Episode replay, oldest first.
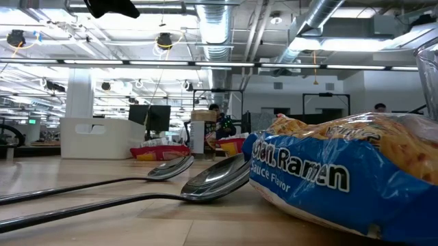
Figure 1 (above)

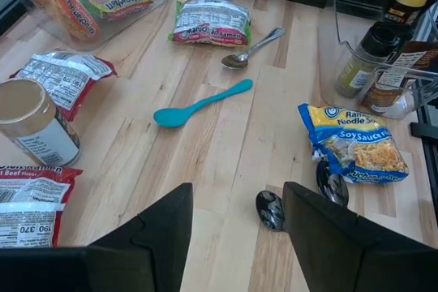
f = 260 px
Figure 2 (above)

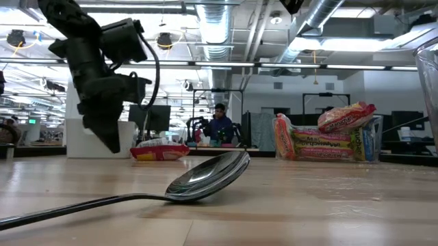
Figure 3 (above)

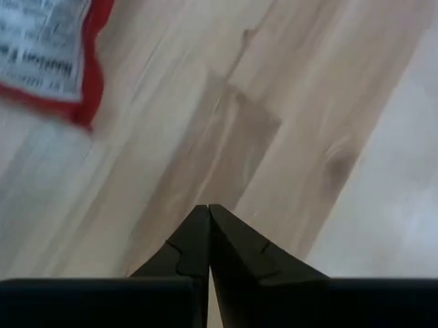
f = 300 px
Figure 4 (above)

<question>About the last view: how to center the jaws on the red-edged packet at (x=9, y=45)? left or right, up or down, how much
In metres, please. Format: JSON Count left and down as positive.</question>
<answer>{"left_m": 0.059, "down_m": -0.059}</answer>
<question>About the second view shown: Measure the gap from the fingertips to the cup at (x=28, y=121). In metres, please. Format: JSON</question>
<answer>{"value_m": 0.246}</answer>
